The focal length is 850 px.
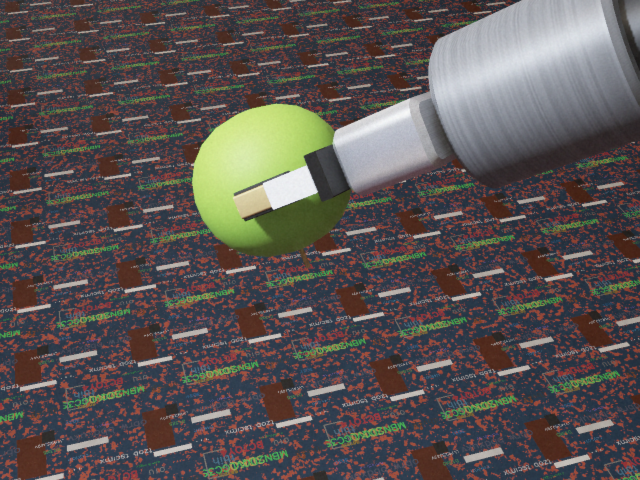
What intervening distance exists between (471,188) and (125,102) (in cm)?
106.2

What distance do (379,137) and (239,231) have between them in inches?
3.54

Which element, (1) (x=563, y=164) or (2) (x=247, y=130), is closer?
(1) (x=563, y=164)

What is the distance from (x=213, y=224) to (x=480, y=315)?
148.9 centimetres

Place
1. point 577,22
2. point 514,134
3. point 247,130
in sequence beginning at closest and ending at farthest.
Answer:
point 577,22
point 514,134
point 247,130

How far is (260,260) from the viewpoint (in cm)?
195.4

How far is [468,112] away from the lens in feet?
1.04

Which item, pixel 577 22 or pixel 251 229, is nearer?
pixel 577 22

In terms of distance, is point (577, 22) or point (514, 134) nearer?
point (577, 22)

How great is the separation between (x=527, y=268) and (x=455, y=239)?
7.26 inches

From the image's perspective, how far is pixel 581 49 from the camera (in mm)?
291

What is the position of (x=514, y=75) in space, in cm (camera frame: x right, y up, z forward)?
(7.0, 5.9, 30.5)

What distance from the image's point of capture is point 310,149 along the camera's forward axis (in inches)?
14.77

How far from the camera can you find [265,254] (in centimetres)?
39.6

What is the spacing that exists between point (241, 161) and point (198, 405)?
1.31m

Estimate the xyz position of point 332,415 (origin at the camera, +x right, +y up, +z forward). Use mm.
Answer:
(24, -332, 1601)

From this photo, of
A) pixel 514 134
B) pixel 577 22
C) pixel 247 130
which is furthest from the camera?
pixel 247 130

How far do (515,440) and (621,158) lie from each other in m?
1.05

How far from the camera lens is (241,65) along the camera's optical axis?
2708 millimetres

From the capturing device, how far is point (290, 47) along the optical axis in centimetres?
281.0

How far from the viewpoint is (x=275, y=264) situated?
1.94 m

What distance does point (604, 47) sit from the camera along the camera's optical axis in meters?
0.29

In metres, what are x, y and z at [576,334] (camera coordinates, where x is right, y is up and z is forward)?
(0.537, -0.198, 1.773)
